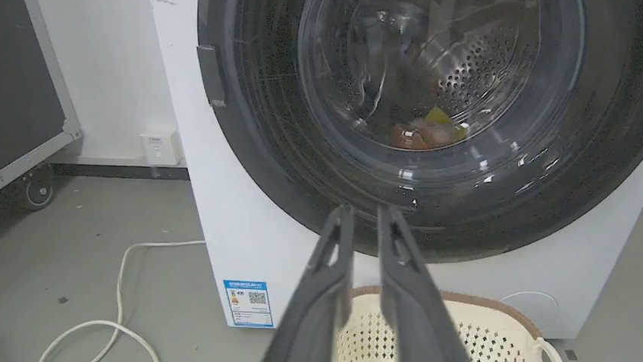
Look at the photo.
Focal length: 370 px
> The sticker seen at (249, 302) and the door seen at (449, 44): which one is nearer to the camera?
Looks like the door.
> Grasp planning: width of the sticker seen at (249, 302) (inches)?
Maybe 2.7 in.
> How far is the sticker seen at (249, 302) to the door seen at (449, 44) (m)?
Somewhere around 0.492 m.
